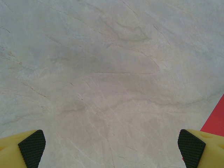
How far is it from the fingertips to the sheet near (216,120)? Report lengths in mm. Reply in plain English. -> The distance separating the sheet near (216,120) from the fingertips is 268 millimeters.
